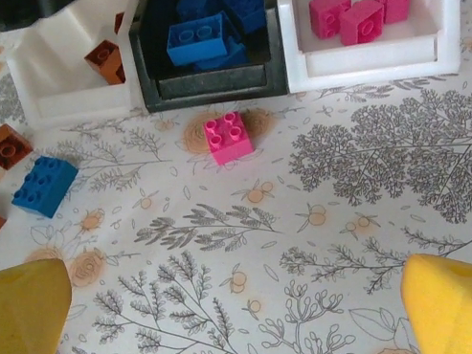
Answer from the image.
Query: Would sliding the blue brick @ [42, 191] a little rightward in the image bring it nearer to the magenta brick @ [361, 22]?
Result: yes
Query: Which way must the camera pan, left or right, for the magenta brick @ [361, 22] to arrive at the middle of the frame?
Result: right
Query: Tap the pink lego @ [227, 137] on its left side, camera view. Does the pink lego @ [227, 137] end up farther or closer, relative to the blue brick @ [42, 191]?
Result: farther
